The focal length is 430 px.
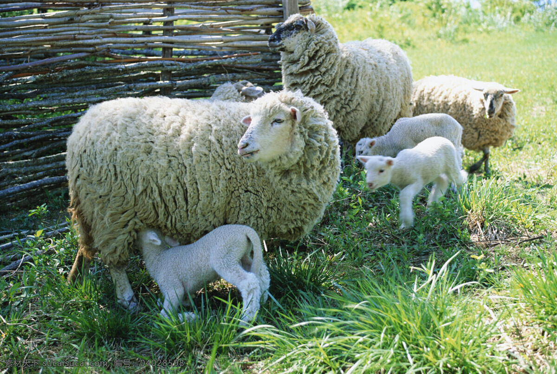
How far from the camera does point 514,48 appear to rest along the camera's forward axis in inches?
591

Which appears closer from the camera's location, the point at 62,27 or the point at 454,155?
the point at 454,155

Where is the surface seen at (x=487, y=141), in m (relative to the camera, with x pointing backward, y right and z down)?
(-5.78, 2.78, -0.60)

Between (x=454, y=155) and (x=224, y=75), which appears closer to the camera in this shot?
(x=454, y=155)

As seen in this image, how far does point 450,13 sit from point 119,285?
790 inches

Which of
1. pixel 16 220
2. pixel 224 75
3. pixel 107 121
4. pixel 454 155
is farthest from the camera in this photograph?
pixel 224 75

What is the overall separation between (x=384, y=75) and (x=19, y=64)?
399 cm

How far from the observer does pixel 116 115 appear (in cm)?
317

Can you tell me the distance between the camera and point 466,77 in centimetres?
1014

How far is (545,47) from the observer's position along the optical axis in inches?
574

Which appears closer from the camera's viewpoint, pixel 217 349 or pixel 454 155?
pixel 217 349

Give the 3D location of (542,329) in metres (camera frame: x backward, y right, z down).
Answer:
(-2.27, 1.38, 0.74)

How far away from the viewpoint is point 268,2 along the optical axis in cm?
537

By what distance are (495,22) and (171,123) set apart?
20.9m

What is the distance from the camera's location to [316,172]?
10.6ft

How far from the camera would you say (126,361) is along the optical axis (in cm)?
261

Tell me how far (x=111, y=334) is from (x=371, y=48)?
4282 mm

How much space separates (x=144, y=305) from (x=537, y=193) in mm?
3967

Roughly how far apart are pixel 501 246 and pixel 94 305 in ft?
9.99

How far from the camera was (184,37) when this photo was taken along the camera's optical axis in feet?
16.9

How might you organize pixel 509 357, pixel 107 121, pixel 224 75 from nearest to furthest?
pixel 509 357 → pixel 107 121 → pixel 224 75

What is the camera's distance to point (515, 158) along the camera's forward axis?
19.2ft

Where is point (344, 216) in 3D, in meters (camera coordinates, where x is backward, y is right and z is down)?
(-4.11, 0.62, 0.28)
